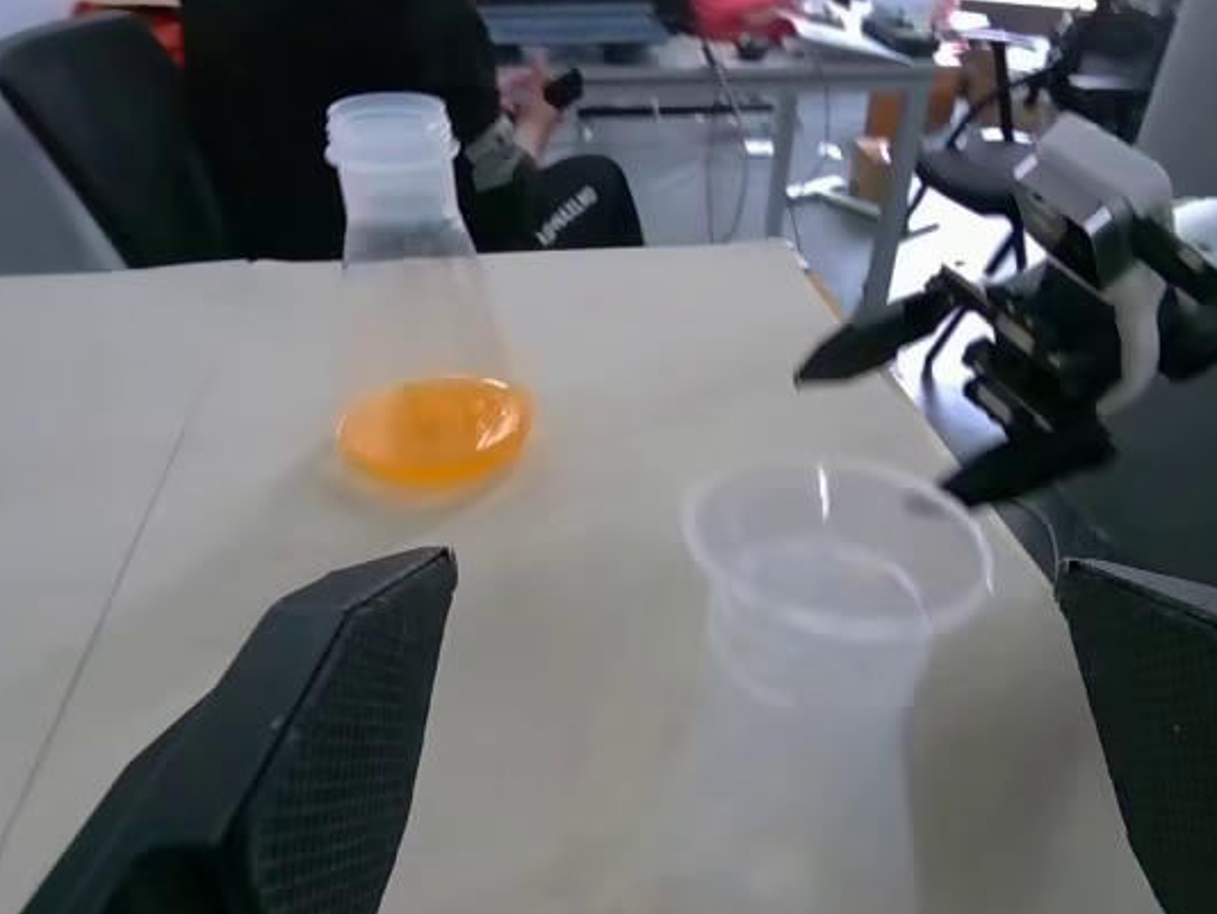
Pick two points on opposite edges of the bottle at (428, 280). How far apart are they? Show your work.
True size: about 17.3 cm
Edge pixels: (421, 97), (436, 488)
Size in pixels = sqrt((436 - 421)^2 + (488 - 97)^2) = 391 px
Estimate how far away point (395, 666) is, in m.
0.08
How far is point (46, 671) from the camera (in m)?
0.34
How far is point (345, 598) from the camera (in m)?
0.08
